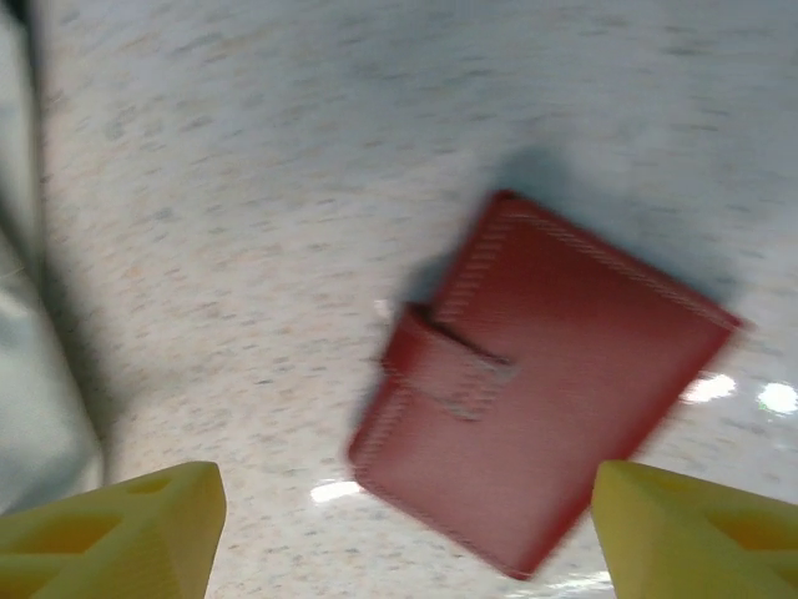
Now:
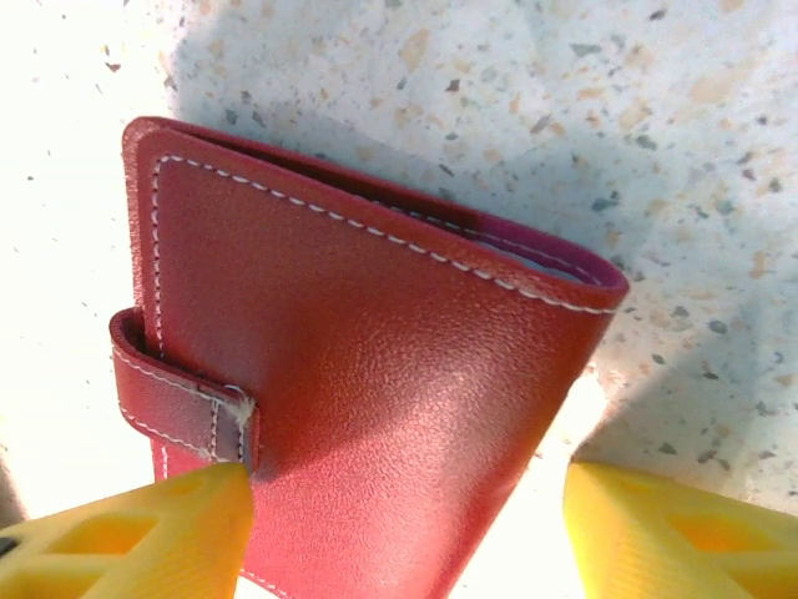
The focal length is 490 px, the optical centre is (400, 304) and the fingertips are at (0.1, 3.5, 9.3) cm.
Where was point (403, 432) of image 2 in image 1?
[612, 391]
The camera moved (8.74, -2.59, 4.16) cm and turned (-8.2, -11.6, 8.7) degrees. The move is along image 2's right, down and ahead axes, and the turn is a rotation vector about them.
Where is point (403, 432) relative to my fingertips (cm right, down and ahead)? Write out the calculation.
Same point in image 1: (612, 391)
Lens distortion: small
Without the rotation = (612, 391) rotated by (8.2, 11.6, -8.7) degrees = (746, 282)
Shift in x = 746 − 403 = 343 px
Pixels from centre = 746 − 400 = 346 px
Depth = (focal length × move right − pixels from centre × move ahead) / shift = (490 × 8.74 − 346 × 4.16) / 343 = (4282.6 − 1439.36) / 343 = 2843.24 / 343 = 8.3 cm
Right of the camera = (x − centre x) × depth / focal length = (403 − 400) × 8.3 / 490 = 0.1 cm
Down from the camera = (y − centre y) × depth / focal length = (432 − 304) × 8.3 / 490 = 2.2 cm
Offset = (right, down, depth) − fingertips = (0.1, 2.2, 8.3) − (0.1, 3.5, 9.3) = (0.0, -1.3, -1.0) cm
Between the fingers? maybe
